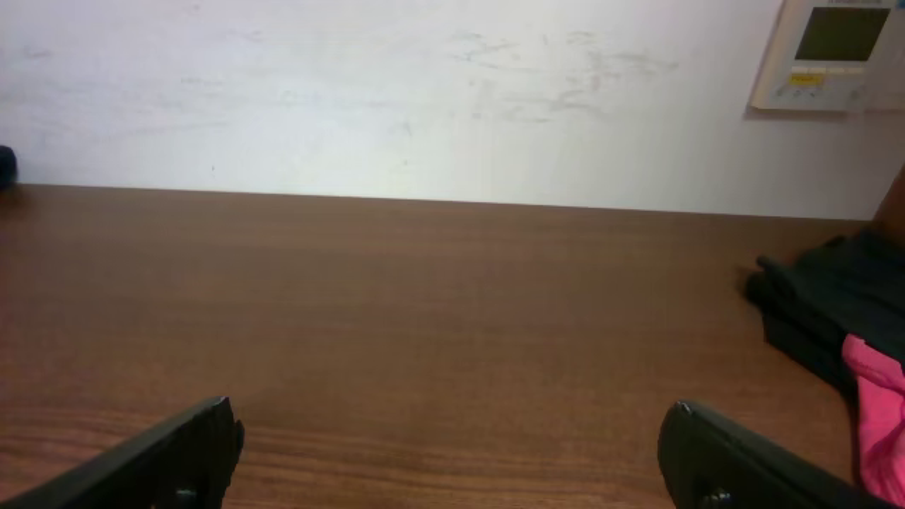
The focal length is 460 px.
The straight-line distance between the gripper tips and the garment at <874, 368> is 0.392 metres.
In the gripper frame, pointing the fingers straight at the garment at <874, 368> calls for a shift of 0.308 metres right and 0.142 metres down.
